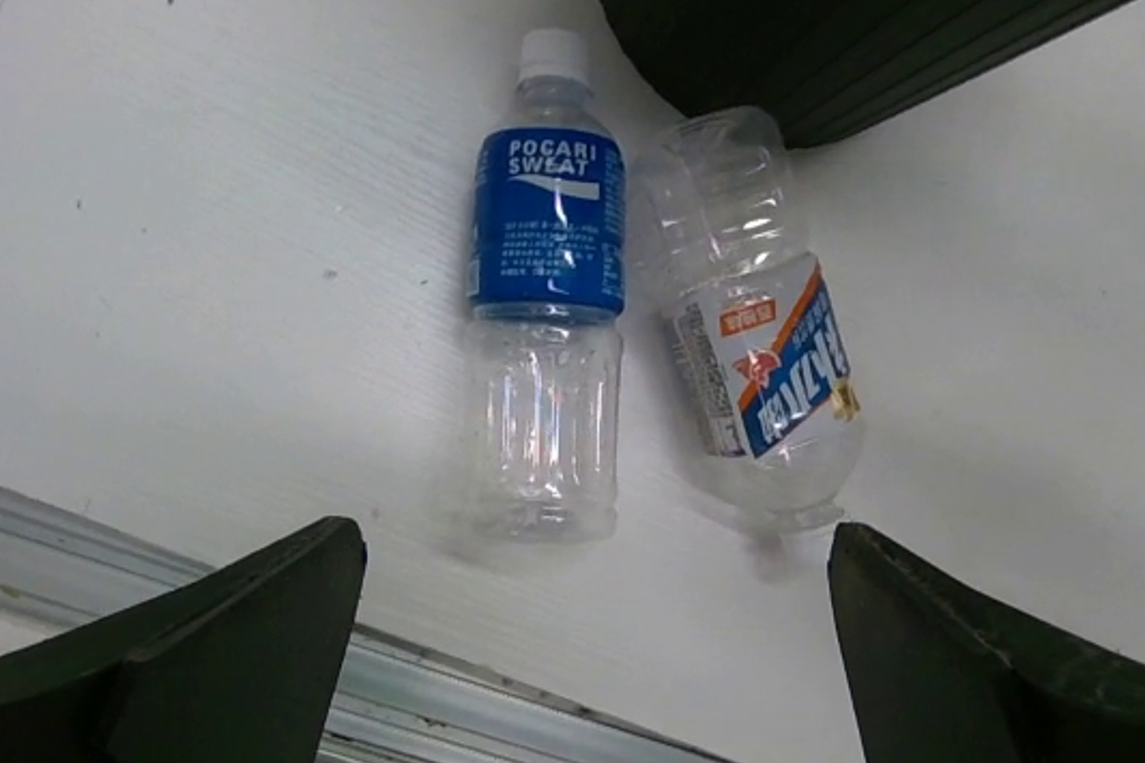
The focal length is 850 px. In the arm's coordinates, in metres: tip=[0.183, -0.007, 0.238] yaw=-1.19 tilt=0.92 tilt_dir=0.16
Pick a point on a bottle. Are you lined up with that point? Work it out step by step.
Bottle: pixel (544, 340)
Spot straight below the gripper: (466, 482)
Offset right in the image ≈ 0.026 m
Offset up in the image ≈ 0.057 m
Image right, in the arm's axes = (cos(yaw), sin(yaw)) = (cos(-1.19), sin(-1.19)) = (0.372, -0.928)
Image up, in the arm's axes = (-sin(yaw), cos(yaw)) = (0.928, 0.372)
Move = offset right × image right + offset up × image up = 0.026 × (0.372, -0.928) + 0.057 × (0.928, 0.372) = (0.063, -0.003) m
Goal = tip + move = (0.183, -0.007) + (0.063, -0.003) = (0.246, -0.010) m
Distance to move = √(0.063² + (-0.003)²) = 0.063 m
Lined up (within 0.02 m)? 0.063 ≥ 0.02, so no
